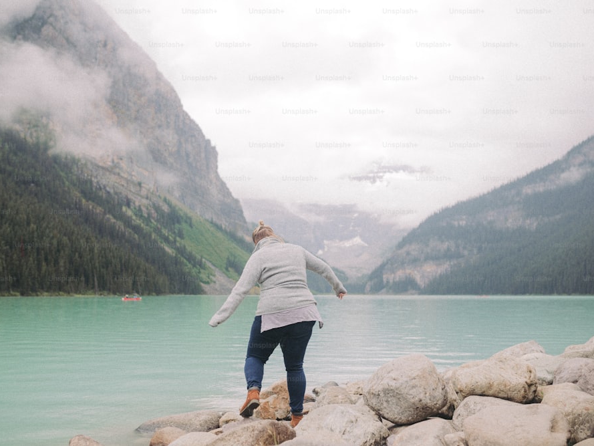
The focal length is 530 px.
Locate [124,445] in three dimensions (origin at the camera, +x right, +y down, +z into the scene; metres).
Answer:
(-3.26, 4.22, 9.97)

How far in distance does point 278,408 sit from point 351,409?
258cm

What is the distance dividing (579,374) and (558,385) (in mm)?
1541

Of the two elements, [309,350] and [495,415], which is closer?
[495,415]

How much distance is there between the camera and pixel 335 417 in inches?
318

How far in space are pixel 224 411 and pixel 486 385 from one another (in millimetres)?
6561

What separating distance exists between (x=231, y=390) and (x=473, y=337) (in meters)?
26.9

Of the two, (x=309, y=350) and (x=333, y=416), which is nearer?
(x=333, y=416)

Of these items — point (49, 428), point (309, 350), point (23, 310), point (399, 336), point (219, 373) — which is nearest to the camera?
point (49, 428)

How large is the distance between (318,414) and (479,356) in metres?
20.8

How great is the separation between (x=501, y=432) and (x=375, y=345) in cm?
2443

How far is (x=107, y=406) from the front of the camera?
43.5 feet

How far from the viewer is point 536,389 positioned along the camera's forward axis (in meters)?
8.91

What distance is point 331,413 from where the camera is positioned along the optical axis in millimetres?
8175

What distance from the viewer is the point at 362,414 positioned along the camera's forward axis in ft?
27.1

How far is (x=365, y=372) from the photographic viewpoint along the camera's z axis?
20.0 meters

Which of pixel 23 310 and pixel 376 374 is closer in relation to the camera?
pixel 376 374

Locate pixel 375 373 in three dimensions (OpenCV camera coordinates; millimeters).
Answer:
(1426, 2748, 9576)

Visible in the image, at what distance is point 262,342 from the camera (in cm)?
765

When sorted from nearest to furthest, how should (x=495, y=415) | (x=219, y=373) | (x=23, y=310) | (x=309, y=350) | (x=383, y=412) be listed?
(x=495, y=415)
(x=383, y=412)
(x=219, y=373)
(x=309, y=350)
(x=23, y=310)

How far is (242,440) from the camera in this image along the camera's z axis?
6.48m

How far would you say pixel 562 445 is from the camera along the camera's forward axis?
6553mm

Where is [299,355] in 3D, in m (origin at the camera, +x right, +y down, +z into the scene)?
(0.04, 1.93, 7.64)
